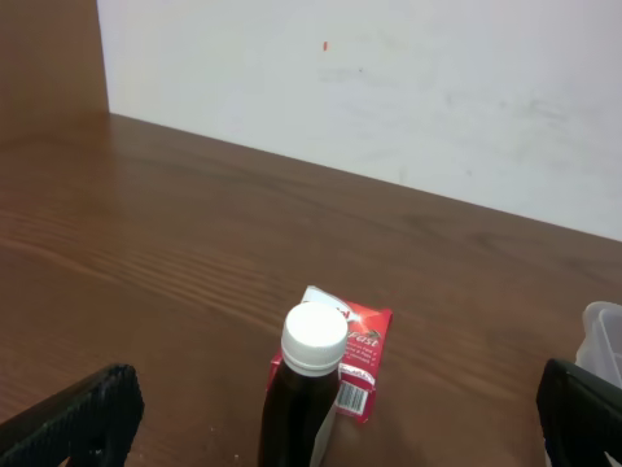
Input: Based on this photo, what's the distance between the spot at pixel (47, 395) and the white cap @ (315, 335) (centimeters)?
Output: I get 19.7 centimeters.
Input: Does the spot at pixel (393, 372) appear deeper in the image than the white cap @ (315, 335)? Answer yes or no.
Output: Yes
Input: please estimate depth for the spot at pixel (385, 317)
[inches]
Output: The spot at pixel (385, 317) sits about 12.6 inches away.
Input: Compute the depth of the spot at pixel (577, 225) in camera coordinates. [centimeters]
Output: 56.1 centimeters from the camera.
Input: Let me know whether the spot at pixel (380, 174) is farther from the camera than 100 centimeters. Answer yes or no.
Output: No
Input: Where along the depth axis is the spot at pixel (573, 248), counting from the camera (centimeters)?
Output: The depth is 52.4 centimeters.
